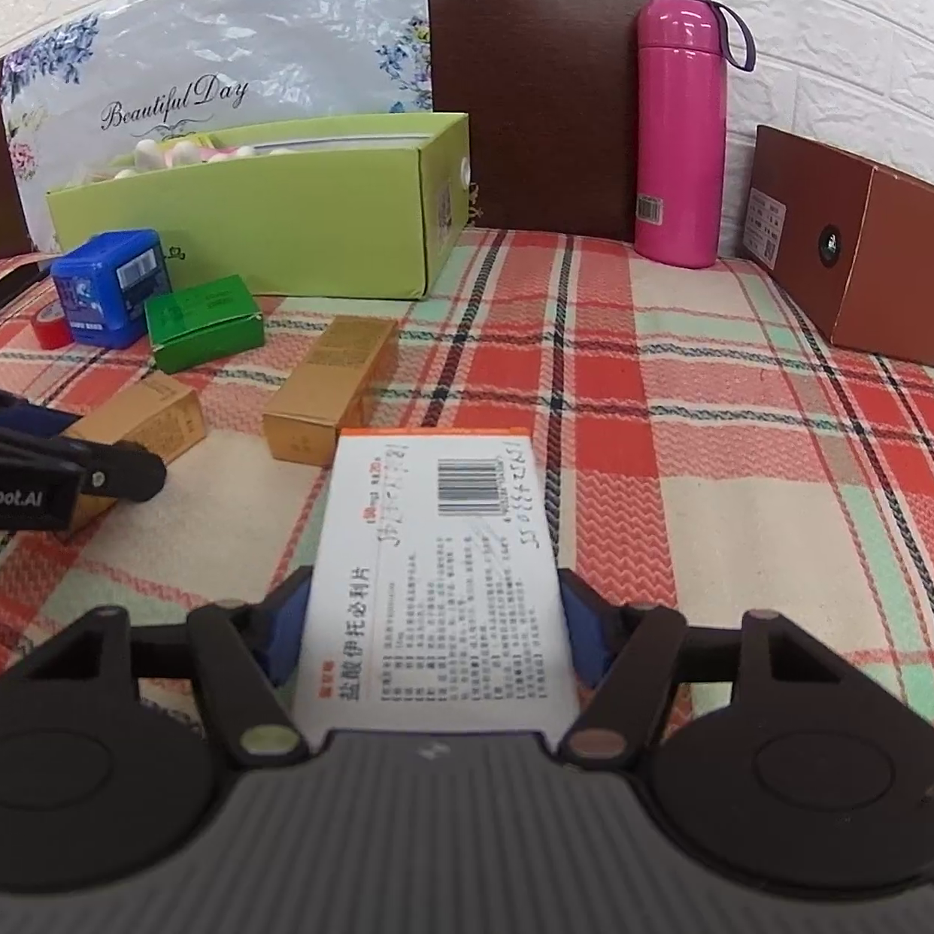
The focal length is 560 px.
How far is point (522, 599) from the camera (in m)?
0.126
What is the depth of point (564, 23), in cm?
31.9
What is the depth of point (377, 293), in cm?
31.4
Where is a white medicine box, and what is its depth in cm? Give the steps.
Position in the image: (439, 559)
Opposite edges: (311, 587), (559, 585)
Size in pixels = √((559 − 311)² + (587 − 585)²) = 248 px
Actual size ≈ 5.9 cm
Depth = focal length × actual size / size in pixels = 560 × 5.9 / 248 = 13.3 cm
